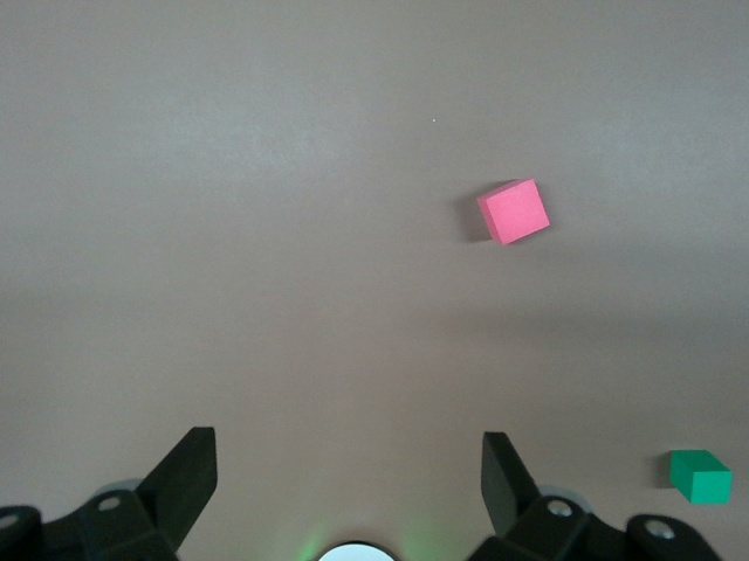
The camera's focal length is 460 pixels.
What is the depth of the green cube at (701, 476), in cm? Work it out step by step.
Real size ~ 7.0 cm
Edges: (701, 450), (701, 503)
Apparent size = 503 - 450 = 53 px
Distance = focal length * real size / apparent size = 460 * 7.0 / 53 = 60.8 cm
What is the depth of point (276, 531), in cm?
71.1
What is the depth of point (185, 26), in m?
0.559
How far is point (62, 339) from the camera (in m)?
0.658
